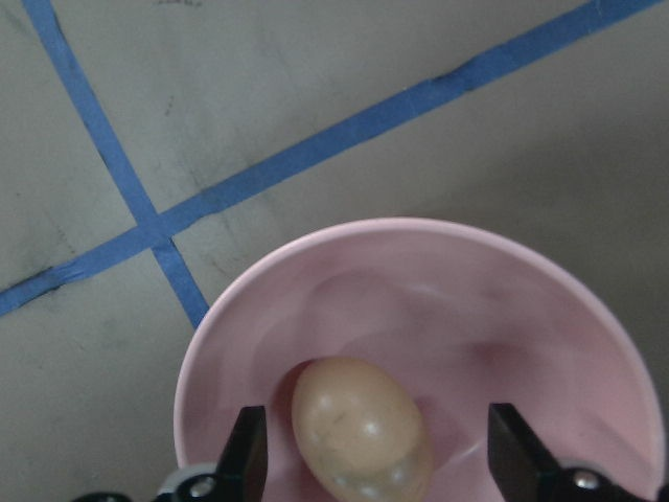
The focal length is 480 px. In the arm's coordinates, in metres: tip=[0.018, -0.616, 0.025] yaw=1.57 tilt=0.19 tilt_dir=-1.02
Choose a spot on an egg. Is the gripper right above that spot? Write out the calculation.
Egg: pixel (359, 426)
Going straight down, the gripper lands at: (374, 426)
Error right in the picture ~ -0.005 m
Error up in the picture ~ 0.003 m
Picture right, in the arm's axes = (cos(yaw), sin(yaw)) = (cos(1.57), sin(1.57)) = (0.001, 1.000)
Picture up, in the arm's axes = (-sin(yaw), cos(yaw)) = (-1.000, 0.001)
Move = error right * picture right + error up * picture up = -0.005 * (0.001, 1.000) + 0.003 * (-1.000, 0.001) = (-0.003, -0.005) m
Target = tip + move = (0.018, -0.616) + (-0.003, -0.005) = (0.015, -0.621) m
Length of the move = sqrt((-0.003)**2 + (-0.005)**2) = 0.006 m
Lined up (within 0.02 m)? 0.006 < 0.02, so yes
